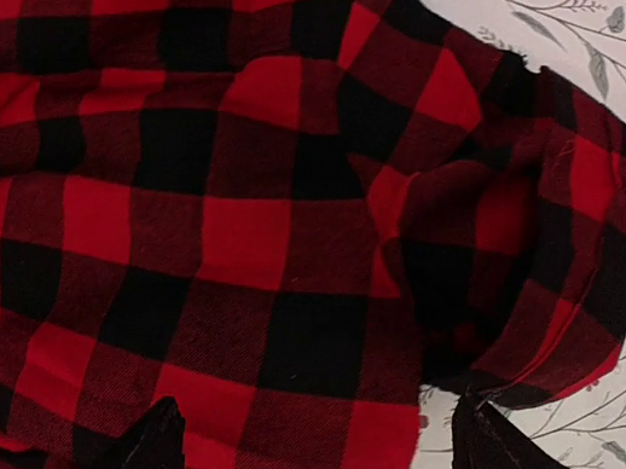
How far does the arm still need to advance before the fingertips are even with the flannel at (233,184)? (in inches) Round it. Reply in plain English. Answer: Projected onto the approach axis, the distance from the fingertips to the flannel at (233,184) comes to 4 inches.
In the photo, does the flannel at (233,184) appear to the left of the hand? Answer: yes
